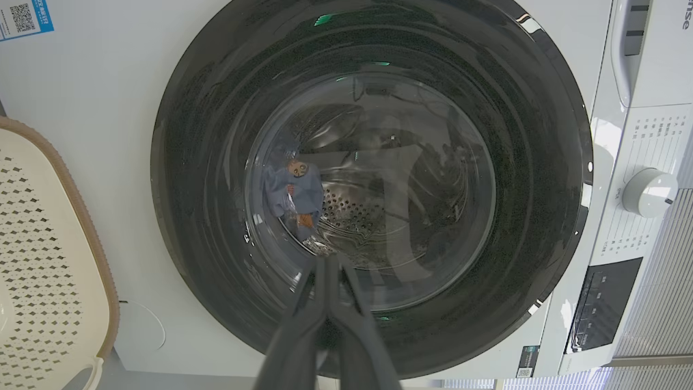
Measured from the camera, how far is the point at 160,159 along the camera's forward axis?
1.112ft

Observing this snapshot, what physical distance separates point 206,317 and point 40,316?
19.3 cm

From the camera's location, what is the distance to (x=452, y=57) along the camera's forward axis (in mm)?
307

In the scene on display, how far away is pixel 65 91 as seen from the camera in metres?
0.35

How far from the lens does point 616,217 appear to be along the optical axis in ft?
1.21

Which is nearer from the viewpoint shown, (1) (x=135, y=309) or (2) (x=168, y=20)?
(2) (x=168, y=20)

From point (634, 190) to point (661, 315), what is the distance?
1208 mm

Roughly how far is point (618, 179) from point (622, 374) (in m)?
1.35

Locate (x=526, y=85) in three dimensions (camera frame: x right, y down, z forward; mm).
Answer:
(156, -95, 297)

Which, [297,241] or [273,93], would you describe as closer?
[273,93]

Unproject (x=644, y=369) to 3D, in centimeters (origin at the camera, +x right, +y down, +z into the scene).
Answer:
(110.7, 64.7, 121.2)

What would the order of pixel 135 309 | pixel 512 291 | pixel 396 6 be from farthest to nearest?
pixel 135 309 > pixel 512 291 > pixel 396 6

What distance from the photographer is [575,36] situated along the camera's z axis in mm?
301

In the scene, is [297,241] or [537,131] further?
[297,241]

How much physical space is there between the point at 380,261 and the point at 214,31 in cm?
32.3

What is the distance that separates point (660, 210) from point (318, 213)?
1.279 ft

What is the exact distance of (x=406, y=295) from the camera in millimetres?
419

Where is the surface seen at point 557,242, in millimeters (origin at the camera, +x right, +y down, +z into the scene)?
(210, 48, 337)

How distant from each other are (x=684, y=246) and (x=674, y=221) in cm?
10.0

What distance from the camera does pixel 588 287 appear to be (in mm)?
407

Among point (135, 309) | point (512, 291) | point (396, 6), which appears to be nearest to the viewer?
point (396, 6)

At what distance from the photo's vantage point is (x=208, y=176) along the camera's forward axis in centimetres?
35.4

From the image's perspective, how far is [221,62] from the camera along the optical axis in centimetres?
30.9
